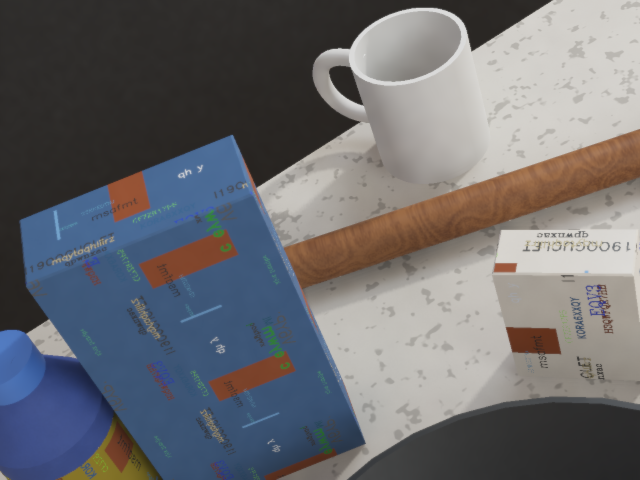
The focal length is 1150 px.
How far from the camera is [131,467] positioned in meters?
0.524

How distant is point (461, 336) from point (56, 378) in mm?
207

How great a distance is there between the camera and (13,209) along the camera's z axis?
3.112 feet

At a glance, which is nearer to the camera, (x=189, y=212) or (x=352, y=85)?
(x=189, y=212)

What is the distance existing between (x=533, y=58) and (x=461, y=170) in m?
0.104

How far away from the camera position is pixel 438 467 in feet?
1.642

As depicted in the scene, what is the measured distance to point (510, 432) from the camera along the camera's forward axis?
49.7 centimetres

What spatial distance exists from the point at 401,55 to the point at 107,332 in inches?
11.46

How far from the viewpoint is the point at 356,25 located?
1.028m

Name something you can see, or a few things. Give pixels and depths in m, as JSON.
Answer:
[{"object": "box", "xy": [192, 320], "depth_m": 0.469}]

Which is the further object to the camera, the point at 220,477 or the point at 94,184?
the point at 94,184

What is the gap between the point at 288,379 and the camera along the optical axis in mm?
509

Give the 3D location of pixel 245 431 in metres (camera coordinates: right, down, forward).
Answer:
(-0.034, 0.088, 0.525)

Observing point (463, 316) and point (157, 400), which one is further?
point (463, 316)

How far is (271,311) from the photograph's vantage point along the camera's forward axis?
0.478m

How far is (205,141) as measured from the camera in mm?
1012

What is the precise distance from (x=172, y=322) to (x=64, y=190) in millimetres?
526

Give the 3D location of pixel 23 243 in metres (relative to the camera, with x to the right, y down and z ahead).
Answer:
(-0.117, 0.001, 0.451)
